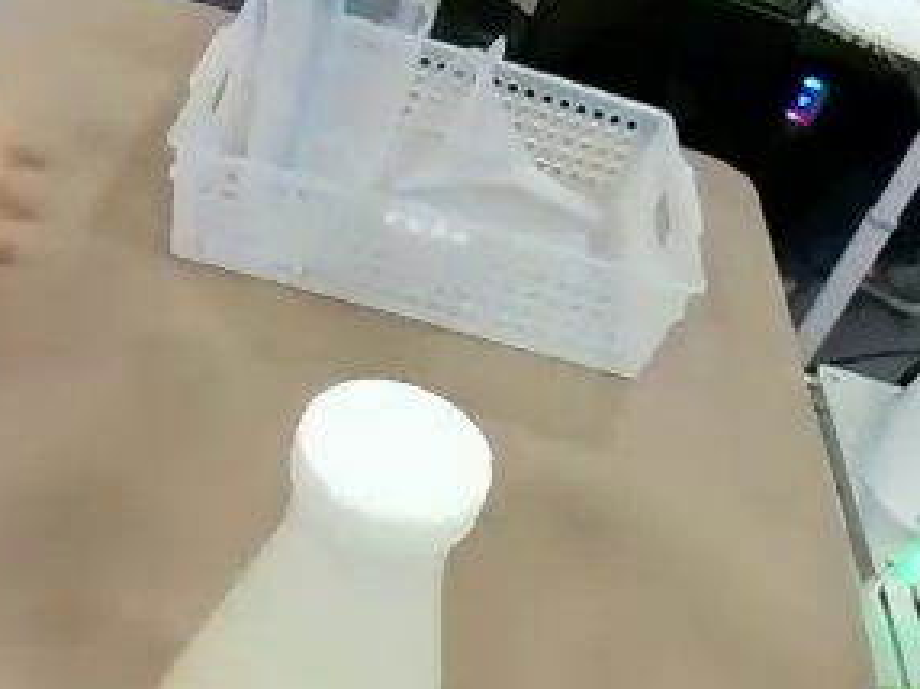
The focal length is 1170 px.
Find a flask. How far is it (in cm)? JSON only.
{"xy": [329, 658], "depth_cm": 31.4}
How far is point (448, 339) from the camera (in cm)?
62.0
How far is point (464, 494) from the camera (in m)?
0.293
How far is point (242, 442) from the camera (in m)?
0.514
